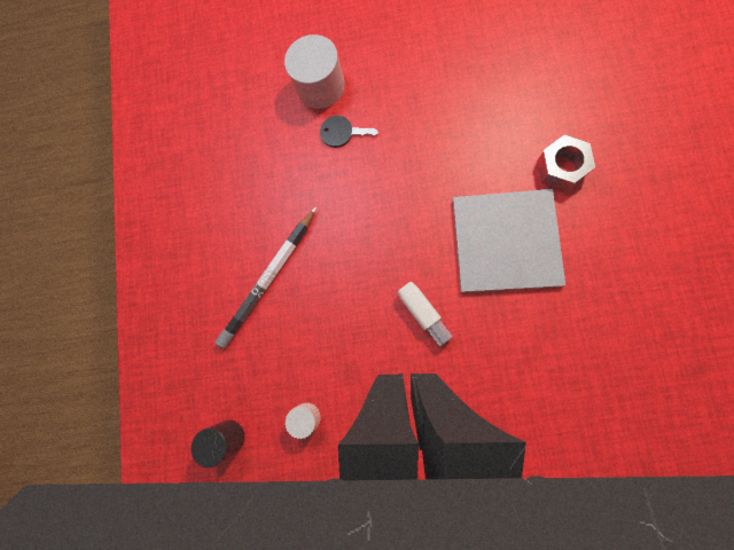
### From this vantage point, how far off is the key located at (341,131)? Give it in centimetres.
about 32 centimeters

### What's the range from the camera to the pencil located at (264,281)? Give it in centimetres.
about 30 centimeters

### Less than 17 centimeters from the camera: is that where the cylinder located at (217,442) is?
no

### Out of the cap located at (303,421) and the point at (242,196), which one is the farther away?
the point at (242,196)

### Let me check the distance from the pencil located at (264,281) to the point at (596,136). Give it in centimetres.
about 28 centimeters

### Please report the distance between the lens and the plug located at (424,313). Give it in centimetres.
about 28 centimeters

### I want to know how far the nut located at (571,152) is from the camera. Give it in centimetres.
about 29 centimeters

